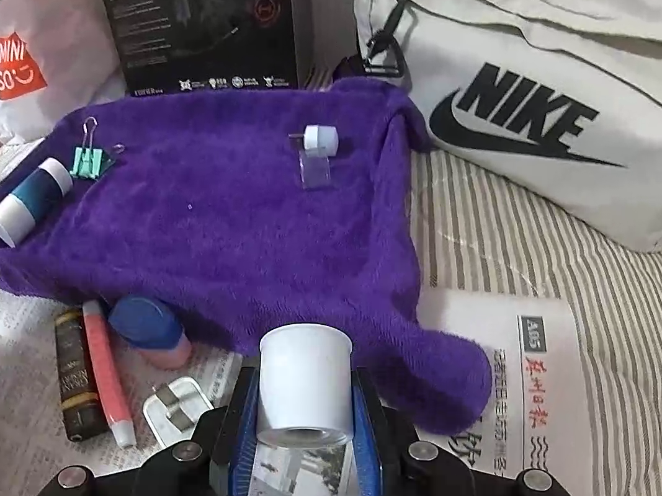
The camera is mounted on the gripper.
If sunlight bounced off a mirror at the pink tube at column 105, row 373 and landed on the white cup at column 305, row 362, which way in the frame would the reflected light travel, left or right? Right
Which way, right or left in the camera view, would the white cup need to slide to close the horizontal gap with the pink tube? Left
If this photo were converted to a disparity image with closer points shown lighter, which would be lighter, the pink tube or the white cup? The white cup
